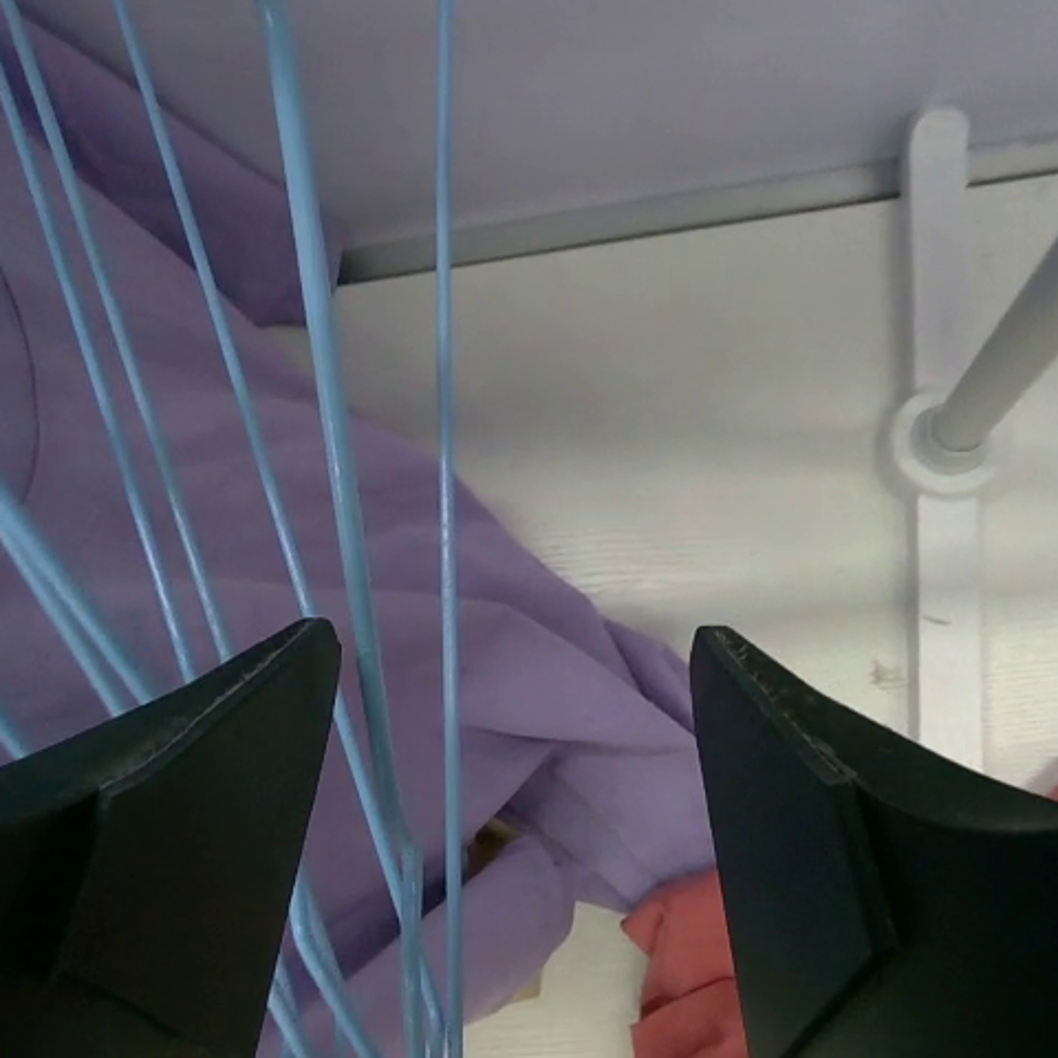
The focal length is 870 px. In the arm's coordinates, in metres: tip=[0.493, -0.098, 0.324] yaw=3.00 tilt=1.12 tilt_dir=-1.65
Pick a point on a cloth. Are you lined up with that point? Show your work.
Cloth: pixel (688, 1019)
Where the gripper would land if it went straight down: (594, 707)
Error right in the picture ~ 0.038 m
Error up in the picture ~ -0.138 m
Picture right, in the arm's axes = (cos(yaw), sin(yaw)) = (cos(3.00), sin(3.00)) = (-0.990, 0.141)
Picture up, in the arm's axes = (-sin(yaw), cos(yaw)) = (-0.141, -0.990)
Move = error right * picture right + error up * picture up = 0.038 * (-0.990, 0.141) + (-0.138) * (-0.141, -0.990) = (-0.018, 0.142) m
Goal = tip + move = (0.493, -0.098) + (-0.018, 0.142) = (0.475, 0.044) m
Length of the move = sqrt((-0.018)**2 + 0.142**2) = 0.143 m
Lined up (within 0.02 m)? 0.143 >= 0.02, so no
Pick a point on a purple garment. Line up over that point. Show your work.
Purple garment: pixel (580, 754)
Where the gripper would land if it went straight down: (594, 707)
Error right in the picture ~ -0.010 m
Error up in the picture ~ -0.021 m
Picture right, in the arm's axes = (cos(yaw), sin(yaw)) = (cos(3.00), sin(3.00)) = (-0.990, 0.141)
Picture up, in the arm's axes = (-sin(yaw), cos(yaw)) = (-0.141, -0.990)
Move = error right * picture right + error up * picture up = -0.010 * (-0.990, 0.141) + (-0.021) * (-0.141, -0.990) = (0.013, 0.019) m
Goal = tip + move = (0.493, -0.098) + (0.013, 0.019) = (0.506, -0.079) m
Length of the move = sqrt(0.013**2 + 0.019**2) = 0.023 m
Already lined up (within 0.02 m)? 0.023 >= 0.02, so no
